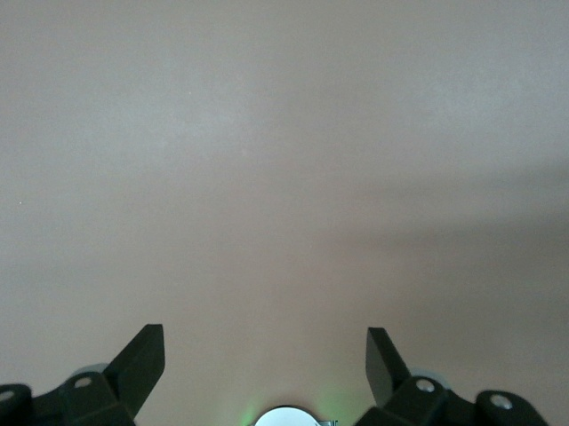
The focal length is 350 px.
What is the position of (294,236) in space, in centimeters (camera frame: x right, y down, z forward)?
(1.4, 3.7, 64.4)

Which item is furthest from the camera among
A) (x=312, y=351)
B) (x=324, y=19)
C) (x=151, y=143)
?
(x=312, y=351)

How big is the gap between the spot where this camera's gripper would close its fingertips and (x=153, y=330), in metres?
0.052

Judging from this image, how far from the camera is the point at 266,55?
1.921ft

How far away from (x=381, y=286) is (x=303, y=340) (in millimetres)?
188

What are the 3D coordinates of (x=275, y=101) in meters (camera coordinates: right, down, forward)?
(-0.021, -0.201, 0.600)

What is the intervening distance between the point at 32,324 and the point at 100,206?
29.5 cm

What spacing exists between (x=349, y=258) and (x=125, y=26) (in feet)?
1.865

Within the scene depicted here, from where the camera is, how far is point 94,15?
58.1 centimetres

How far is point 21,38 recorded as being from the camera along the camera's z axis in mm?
592

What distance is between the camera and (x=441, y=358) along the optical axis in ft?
2.236

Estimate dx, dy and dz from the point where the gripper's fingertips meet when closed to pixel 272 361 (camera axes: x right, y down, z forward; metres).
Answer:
(-0.020, 0.231, 0.530)

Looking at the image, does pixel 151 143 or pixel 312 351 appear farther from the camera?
pixel 312 351

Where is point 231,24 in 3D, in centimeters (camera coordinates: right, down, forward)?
(-9.4, -32.6, 57.8)

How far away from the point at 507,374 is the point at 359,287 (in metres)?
0.353

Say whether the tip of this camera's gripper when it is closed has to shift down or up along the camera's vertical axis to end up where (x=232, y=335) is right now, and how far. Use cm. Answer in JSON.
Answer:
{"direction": "down", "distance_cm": 17.4}

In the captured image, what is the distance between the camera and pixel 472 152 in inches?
23.85

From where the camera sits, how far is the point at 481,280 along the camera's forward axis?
2.128 feet

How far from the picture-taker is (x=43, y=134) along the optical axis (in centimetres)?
62.2

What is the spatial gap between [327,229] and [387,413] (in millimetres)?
556

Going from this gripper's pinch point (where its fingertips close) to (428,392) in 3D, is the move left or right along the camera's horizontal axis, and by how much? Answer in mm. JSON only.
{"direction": "right", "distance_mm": 52}

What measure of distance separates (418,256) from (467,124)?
24.9 centimetres

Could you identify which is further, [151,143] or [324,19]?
[151,143]

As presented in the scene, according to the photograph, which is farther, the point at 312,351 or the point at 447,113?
the point at 312,351

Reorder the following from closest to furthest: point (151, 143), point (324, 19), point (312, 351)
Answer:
point (324, 19), point (151, 143), point (312, 351)

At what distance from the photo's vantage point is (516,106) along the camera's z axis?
58.9 centimetres

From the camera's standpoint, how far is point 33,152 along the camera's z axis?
2.061 ft
